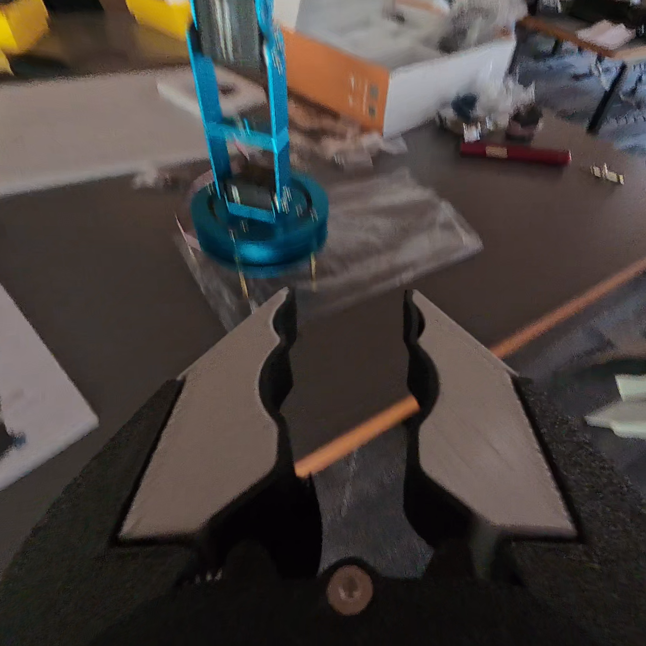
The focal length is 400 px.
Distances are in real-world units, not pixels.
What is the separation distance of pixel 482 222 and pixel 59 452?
47.4 cm

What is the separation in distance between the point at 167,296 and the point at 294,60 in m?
0.490

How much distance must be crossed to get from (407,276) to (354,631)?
38.8cm

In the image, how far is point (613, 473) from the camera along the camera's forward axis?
66mm

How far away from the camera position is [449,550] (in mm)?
57

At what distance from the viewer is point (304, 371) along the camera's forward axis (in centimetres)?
34.2

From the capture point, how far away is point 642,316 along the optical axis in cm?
177.8

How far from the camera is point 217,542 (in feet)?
0.211

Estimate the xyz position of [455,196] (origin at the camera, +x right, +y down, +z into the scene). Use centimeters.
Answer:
(17.6, -16.5, 51.1)

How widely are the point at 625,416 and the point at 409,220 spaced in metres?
0.329

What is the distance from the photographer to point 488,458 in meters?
0.071

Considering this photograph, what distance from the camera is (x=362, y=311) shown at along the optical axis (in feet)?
1.264

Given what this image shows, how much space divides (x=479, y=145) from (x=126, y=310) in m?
0.509

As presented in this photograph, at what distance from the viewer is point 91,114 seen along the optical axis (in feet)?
1.979

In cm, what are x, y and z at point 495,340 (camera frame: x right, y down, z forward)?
(16.6, 1.6, 36.5)

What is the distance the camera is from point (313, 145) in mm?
576

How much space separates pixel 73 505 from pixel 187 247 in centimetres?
39.8

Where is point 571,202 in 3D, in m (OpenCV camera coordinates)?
(0.338, -0.163, 0.512)
